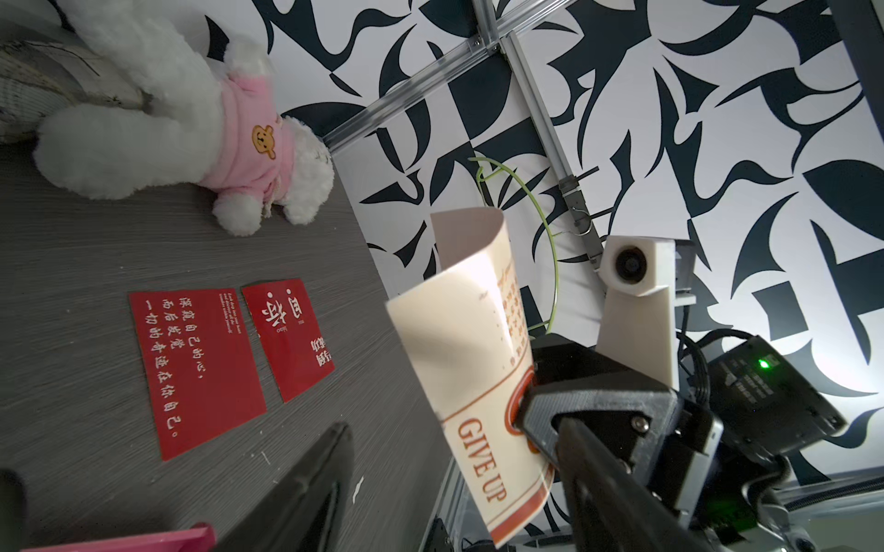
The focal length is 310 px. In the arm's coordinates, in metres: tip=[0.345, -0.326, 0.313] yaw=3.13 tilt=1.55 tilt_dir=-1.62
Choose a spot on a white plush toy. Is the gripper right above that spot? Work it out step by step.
White plush toy: at (213, 136)
Going straight down, the gripper lands: below the image
Error right in the image ≈ -0.162 m
Error up in the image ≈ 0.301 m
Image right, in the arm's axes = (cos(yaw), sin(yaw)) = (cos(3.13), sin(3.13)) = (-1.000, 0.012)
Image up, in the arm's axes = (-sin(yaw), cos(yaw)) = (-0.012, -1.000)
Move = error right · image right + error up · image up = -0.162 · (-1.000, 0.012) + 0.301 · (-0.012, -1.000) = (0.158, -0.303) m
Target = tip + move = (0.345, -0.326) + (0.158, -0.303) = (0.503, -0.629) m
Length of the move = √(0.158² + (-0.303)²) = 0.342 m
Lined up (within 0.02 m)? 0.342 ≥ 0.02, so no
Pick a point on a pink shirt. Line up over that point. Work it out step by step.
Pink shirt: at (253, 167)
Going straight down, the gripper lands: below the image
Error right in the image ≈ -0.121 m
Error up in the image ≈ 0.331 m
Image right, in the arm's axes = (cos(yaw), sin(yaw)) = (cos(3.13), sin(3.13)) = (-1.000, 0.012)
Image up, in the arm's axes = (-sin(yaw), cos(yaw)) = (-0.012, -1.000)
Move = error right · image right + error up · image up = -0.121 · (-1.000, 0.012) + 0.331 · (-0.012, -1.000) = (0.117, -0.332) m
Target = tip + move = (0.345, -0.326) + (0.117, -0.332) = (0.462, -0.658) m
Length of the move = √(0.117² + (-0.332)²) = 0.352 m
Lined up to begin with (within 0.02 m)? 0.352 ≥ 0.02, so no
